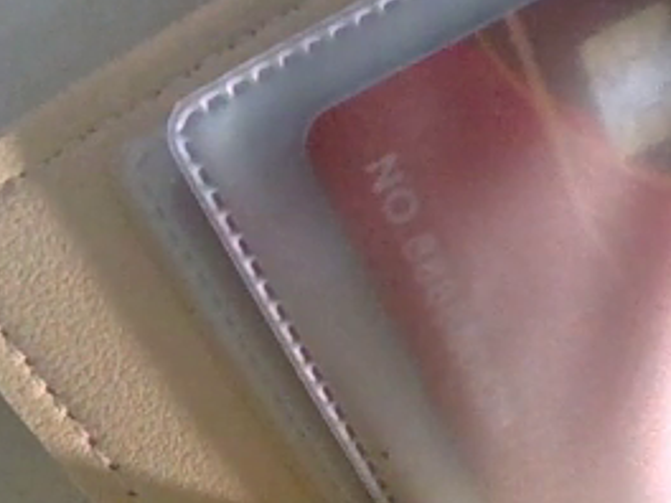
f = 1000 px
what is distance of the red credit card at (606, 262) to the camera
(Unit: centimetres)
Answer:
8.6 centimetres
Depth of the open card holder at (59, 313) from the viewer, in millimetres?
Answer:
84 millimetres
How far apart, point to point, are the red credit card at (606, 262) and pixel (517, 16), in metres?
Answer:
0.023 metres
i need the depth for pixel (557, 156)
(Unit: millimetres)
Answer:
83 millimetres
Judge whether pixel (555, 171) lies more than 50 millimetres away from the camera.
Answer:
yep
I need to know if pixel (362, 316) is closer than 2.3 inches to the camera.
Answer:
nope
